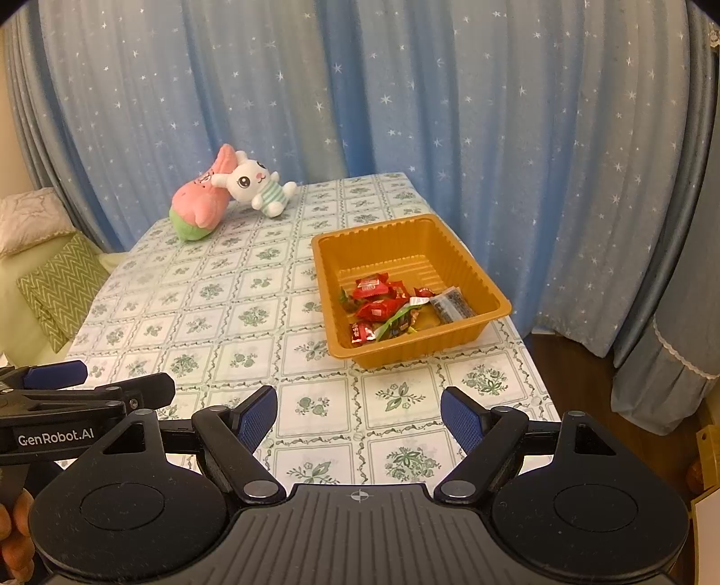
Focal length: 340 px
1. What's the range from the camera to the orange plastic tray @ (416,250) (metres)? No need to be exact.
0.58 metres
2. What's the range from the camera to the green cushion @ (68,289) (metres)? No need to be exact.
1.03 metres
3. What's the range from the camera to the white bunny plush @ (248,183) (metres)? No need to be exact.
0.71 metres
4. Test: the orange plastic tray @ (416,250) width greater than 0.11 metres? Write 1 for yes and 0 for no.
1
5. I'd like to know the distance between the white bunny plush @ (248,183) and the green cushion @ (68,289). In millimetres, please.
1035 millimetres
